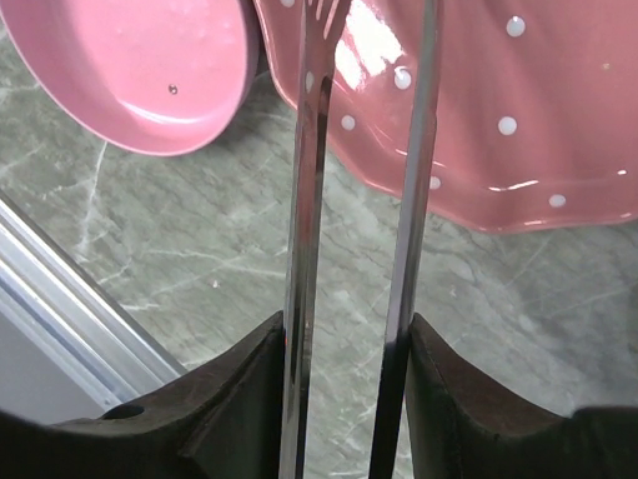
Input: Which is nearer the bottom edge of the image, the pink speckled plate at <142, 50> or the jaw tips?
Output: The jaw tips.
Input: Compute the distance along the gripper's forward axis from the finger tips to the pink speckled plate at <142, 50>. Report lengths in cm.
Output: Around 13.6 centimeters.
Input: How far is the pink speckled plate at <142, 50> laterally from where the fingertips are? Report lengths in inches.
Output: 3.8 inches to the left.
